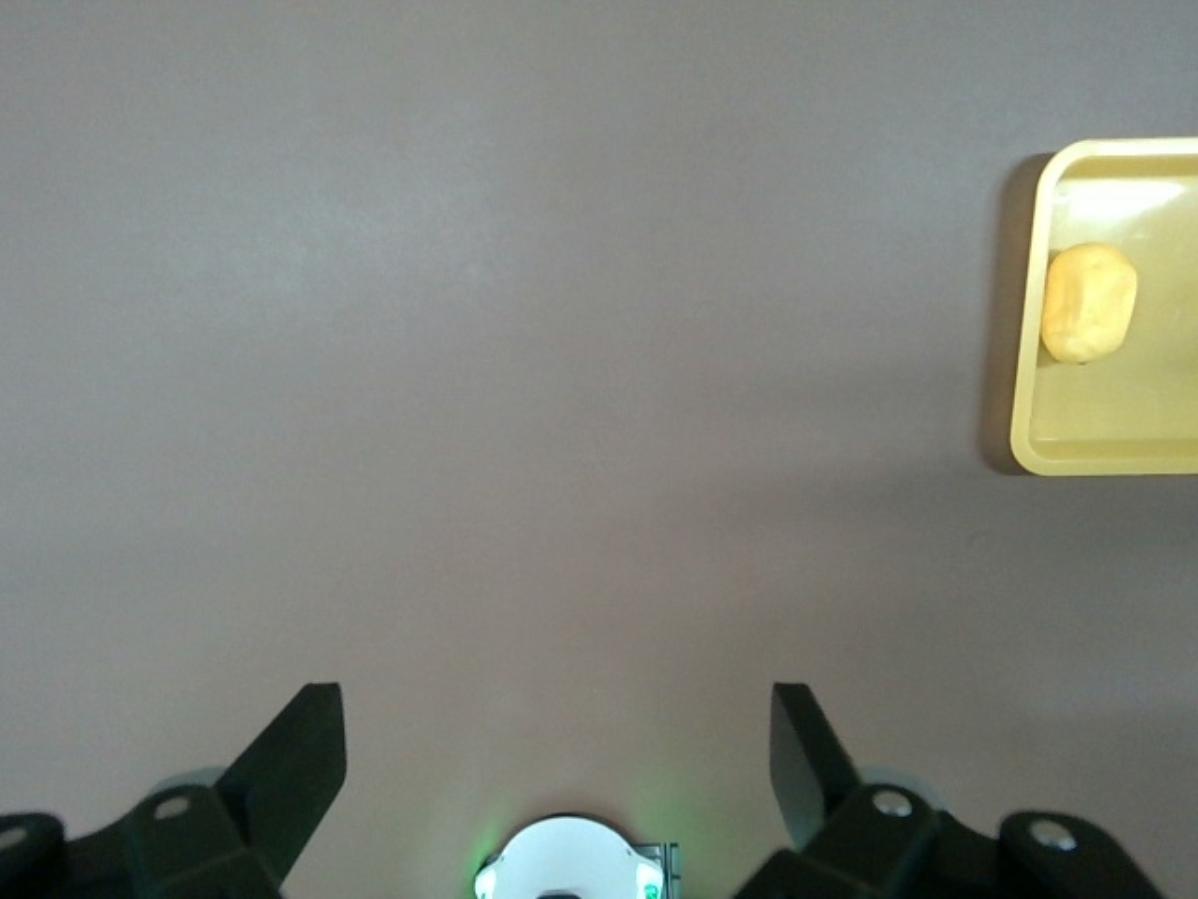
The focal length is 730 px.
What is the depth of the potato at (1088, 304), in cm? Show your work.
Real size ≈ 9.3 cm
Edge pixels: (1081, 363), (1097, 244)
Apparent size = √((1097 - 1081)² + (363 - 244)²) = 120 px
Distance from the camera = focal length × real size / apparent size = 730 × 9.3 / 120 = 56.6 cm
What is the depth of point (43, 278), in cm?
61.9
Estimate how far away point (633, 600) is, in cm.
66.7
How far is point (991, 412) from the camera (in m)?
0.621
